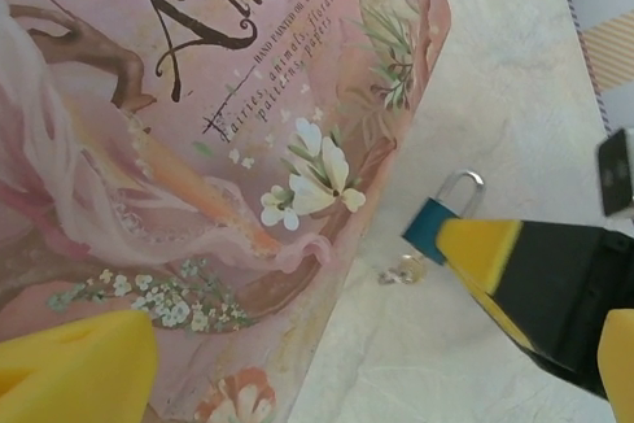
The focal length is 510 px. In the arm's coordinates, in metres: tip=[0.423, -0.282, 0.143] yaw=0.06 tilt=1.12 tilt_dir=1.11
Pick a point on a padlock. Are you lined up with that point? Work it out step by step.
Padlock: pixel (428, 218)
Where the gripper would land if lowered straight down: (248, 349)
Error right in the picture ≈ 0.124 m
Error up in the picture ≈ 0.068 m
Picture right, in the arm's axes = (cos(yaw), sin(yaw)) = (cos(0.06), sin(0.06)) = (0.998, 0.060)
Picture up, in the arm's axes = (-sin(yaw), cos(yaw)) = (-0.060, 0.998)
Move = error right × picture right + error up × picture up = 0.124 × (0.998, 0.060) + 0.068 × (-0.060, 0.998) = (0.120, 0.075) m
New position = tip + move = (0.423, -0.282) + (0.120, 0.075) = (0.543, -0.207) m
Length of the move = √(0.120² + 0.075²) = 0.142 m
Lined up (within 0.02 m)? 0.142 ≥ 0.02, so no
